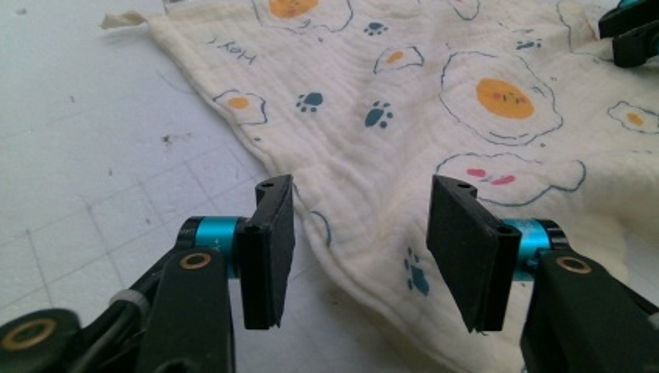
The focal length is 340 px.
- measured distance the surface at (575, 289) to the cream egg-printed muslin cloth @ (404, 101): 133 millimetres.
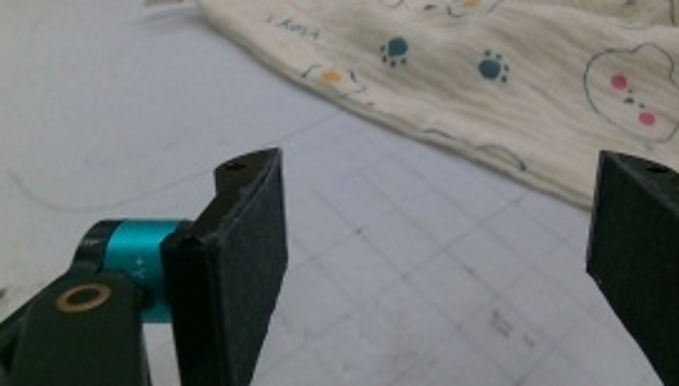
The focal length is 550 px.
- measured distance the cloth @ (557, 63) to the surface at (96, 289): 244 millimetres.
